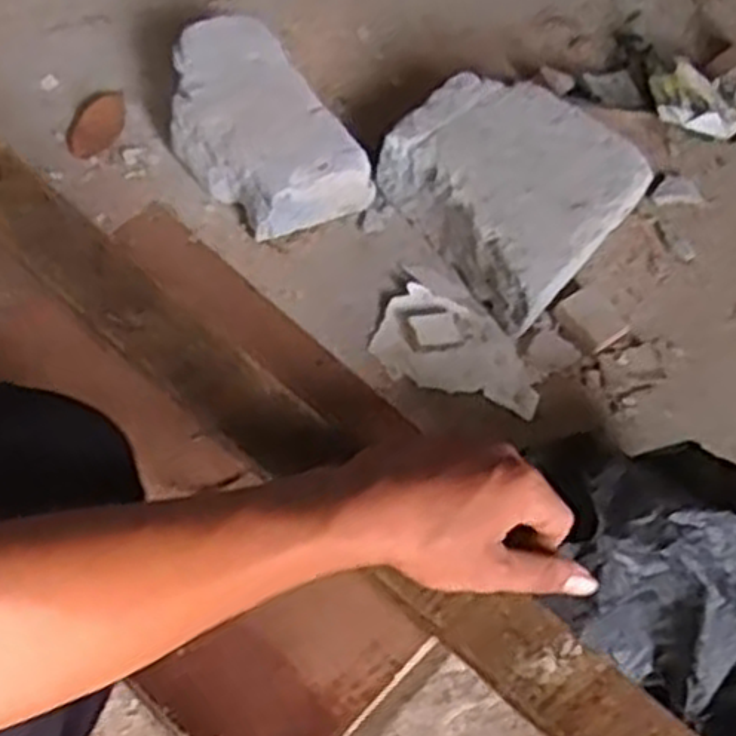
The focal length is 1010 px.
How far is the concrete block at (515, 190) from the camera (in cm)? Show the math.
Endpoints: (407, 114), (584, 268)
True span ~ 20.7 cm
Span in pixels = sqrt((584 - 407)**2 + (268 - 114)**2) = 235 px
Distance from the camera = focal length * true span / span in pixels = 1010 * 20.7 / 235 = 89.0 cm
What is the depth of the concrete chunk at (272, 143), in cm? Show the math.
Endpoints: (186, 26), (337, 221)
True span ~ 22.3 cm
Span in pixels = sqrt((337 - 186)**2 + (221 - 26)**2) = 247 px
Distance from the camera = focal length * true span / span in pixels = 1010 * 22.3 / 247 = 91.2 cm
